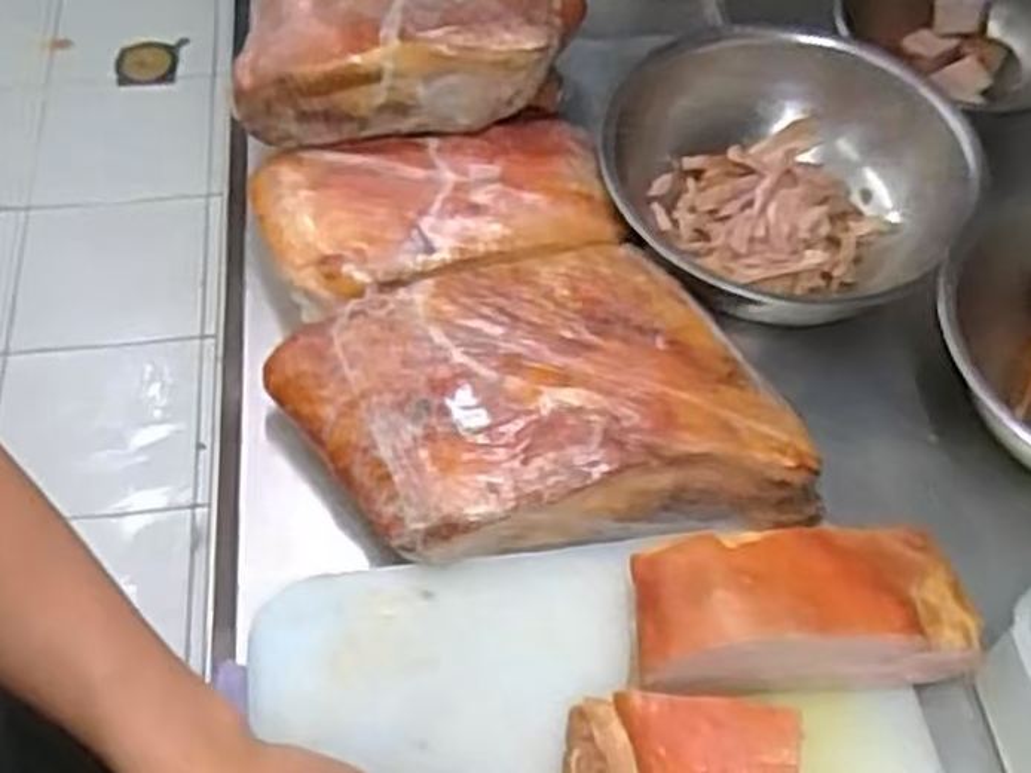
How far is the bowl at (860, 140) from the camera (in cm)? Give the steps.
Edge pixels: (599, 169), (984, 169)
Actual span ≈ 26.1 cm
Span in the image = 984 − 599 = 385 px
Focal length ≈ 1100 px
Depth = focal length × actual span / span in the image = 1100 × 26.1 / 385 = 74.6 cm
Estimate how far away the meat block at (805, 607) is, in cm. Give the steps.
Edge pixels: (634, 614), (970, 601)
Actual span ≈ 17.3 cm
Span in the image = √((970 − 634)² + (614 − 601)²) = 336 px
Depth = focal length × actual span / span in the image = 1100 × 17.3 / 336 = 56.6 cm
